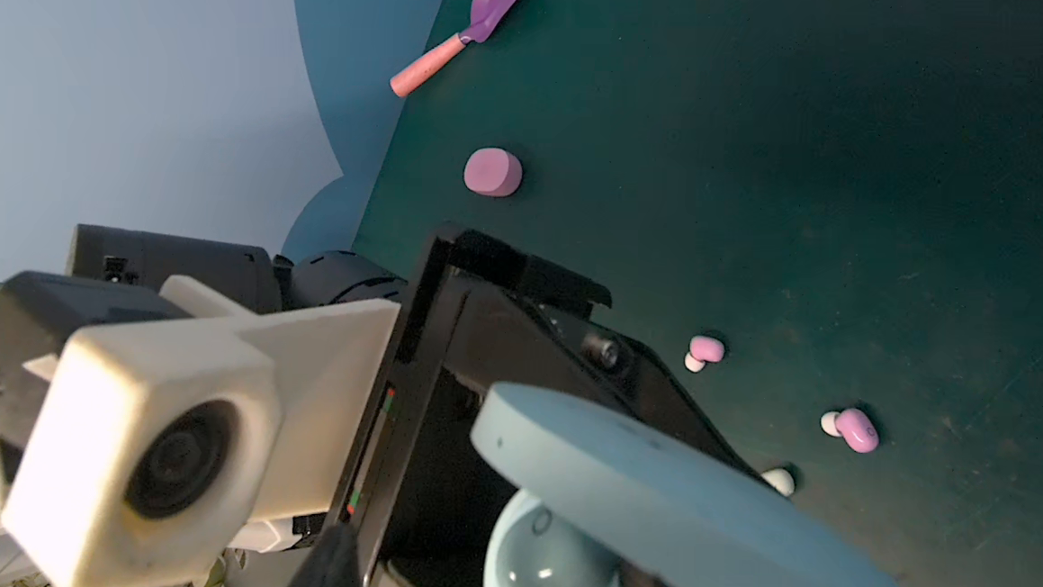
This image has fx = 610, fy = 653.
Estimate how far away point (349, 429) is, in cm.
15.1
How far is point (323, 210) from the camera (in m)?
0.769
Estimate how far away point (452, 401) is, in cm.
14.0
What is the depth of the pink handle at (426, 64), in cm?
68.7
